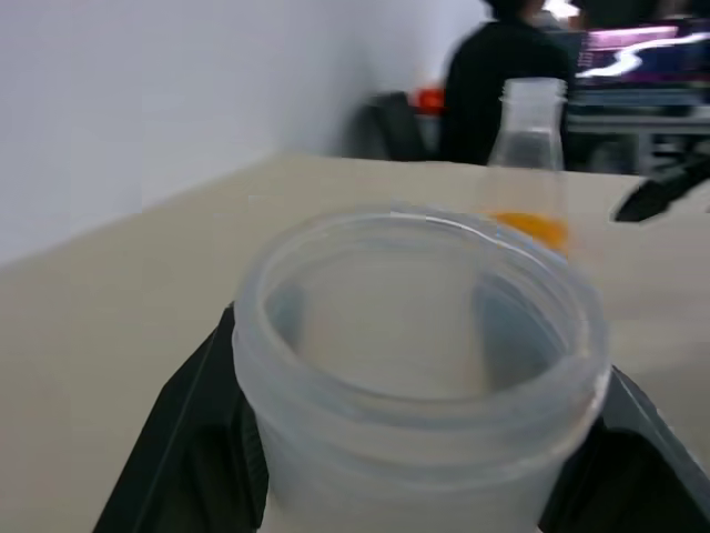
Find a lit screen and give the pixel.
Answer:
(643, 50)

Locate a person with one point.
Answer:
(500, 77)

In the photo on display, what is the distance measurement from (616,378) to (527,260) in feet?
0.076

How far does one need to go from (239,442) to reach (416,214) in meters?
0.049

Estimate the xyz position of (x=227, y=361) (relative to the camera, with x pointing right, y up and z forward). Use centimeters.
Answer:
(-2.0, -1.4, 6.8)

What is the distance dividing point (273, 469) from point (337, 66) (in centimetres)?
90.6

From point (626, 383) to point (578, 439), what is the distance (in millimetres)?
14

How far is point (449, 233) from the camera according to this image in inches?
3.13

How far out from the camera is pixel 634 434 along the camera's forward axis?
2.41 inches

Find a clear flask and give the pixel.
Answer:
(531,144)

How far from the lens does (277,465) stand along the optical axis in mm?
67

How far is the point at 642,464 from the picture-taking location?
6.1cm

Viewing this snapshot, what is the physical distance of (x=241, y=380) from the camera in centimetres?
6.5

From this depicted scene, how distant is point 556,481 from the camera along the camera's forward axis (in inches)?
2.61

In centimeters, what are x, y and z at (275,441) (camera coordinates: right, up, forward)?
(-1.2, -2.5, 6.4)

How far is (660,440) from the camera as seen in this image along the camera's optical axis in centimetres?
6.1

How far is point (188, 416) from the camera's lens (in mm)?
61
